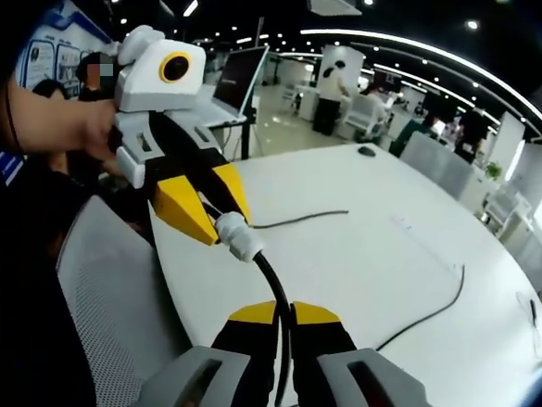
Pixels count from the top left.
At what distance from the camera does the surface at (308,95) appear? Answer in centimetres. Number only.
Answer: 369.0
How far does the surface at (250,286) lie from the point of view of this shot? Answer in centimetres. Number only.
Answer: 30.9
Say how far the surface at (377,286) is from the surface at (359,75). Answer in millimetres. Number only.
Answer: 6214
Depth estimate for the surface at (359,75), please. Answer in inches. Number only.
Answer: 175.9
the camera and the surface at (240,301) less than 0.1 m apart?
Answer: No
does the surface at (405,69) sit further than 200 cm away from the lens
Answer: Yes
